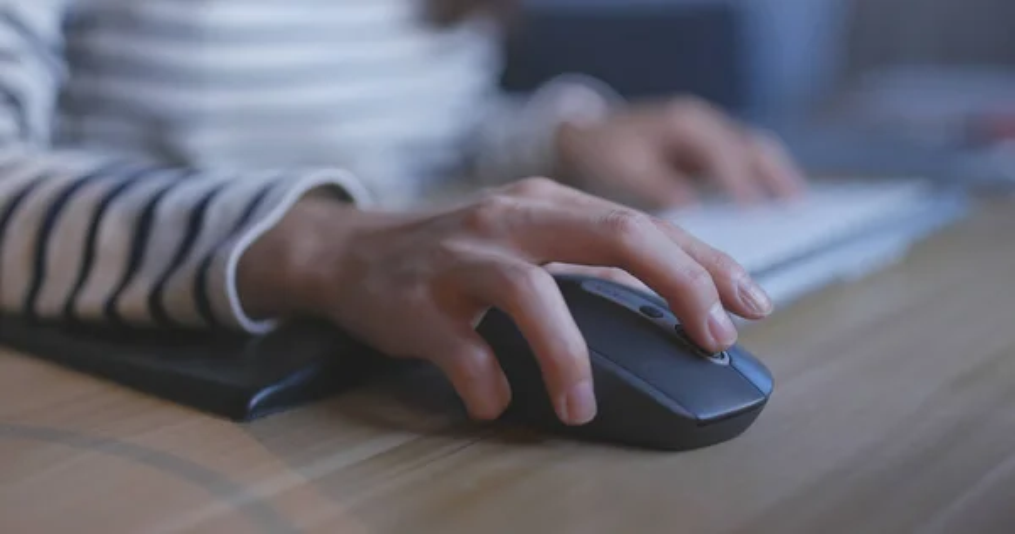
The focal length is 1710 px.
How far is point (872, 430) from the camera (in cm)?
52.0
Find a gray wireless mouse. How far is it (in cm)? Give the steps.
Location: (636, 374)
Opposite edges: (477, 330), (765, 404)
Span in pixels = √((765 - 477)² + (404 - 330)²) = 297 px
Actual span ≈ 8.8 cm
Depth = focal length × actual span / span in pixels = 1710 × 8.8 / 297 = 50.7 cm
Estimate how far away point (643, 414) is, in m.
0.50
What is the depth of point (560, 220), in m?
0.53
